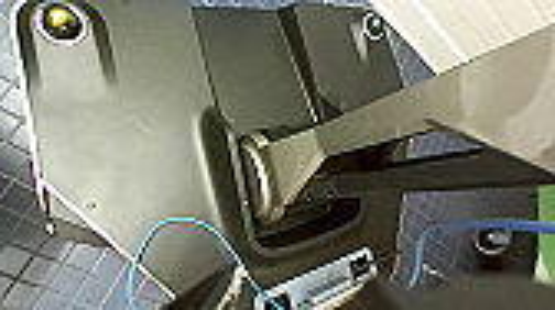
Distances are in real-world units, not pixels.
The segment joining the point at x=335, y=248 and the point at x=143, y=196 has a length of 0.297 m.
For the point at x=147, y=159 versus the point at x=335, y=248, the deeper object is the point at x=335, y=248.
The camera sees the point at x=176, y=235 at a depth of 0.376 m.
The camera is separated from the point at x=113, y=156 by 0.366 m.
The actual distance between the point at x=176, y=235 and the point at x=302, y=235 is close to 0.182 m.
The estimated depth of the point at x=302, y=235 from the camera is 0.448 m.
The camera is separated from the point at x=143, y=196 by 0.370 m.
Looking through the camera, the point at x=64, y=28 is about 0.362 m away.
